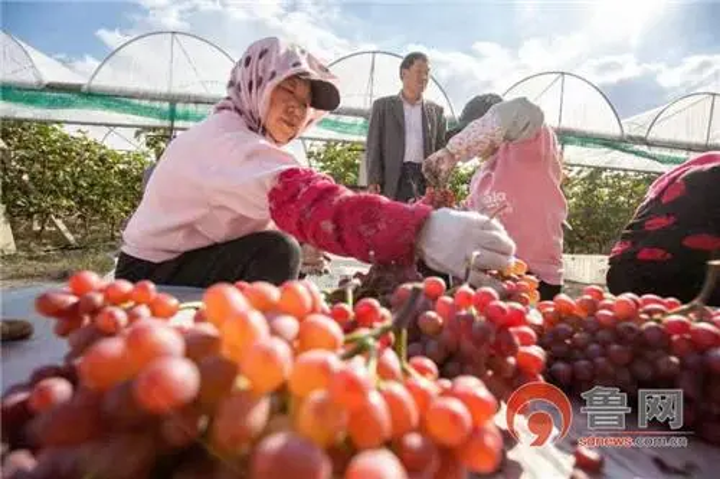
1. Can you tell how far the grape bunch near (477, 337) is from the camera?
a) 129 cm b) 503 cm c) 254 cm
a
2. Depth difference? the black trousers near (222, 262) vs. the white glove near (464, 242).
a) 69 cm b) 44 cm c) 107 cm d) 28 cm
a
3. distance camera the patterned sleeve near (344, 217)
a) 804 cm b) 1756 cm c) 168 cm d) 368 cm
c
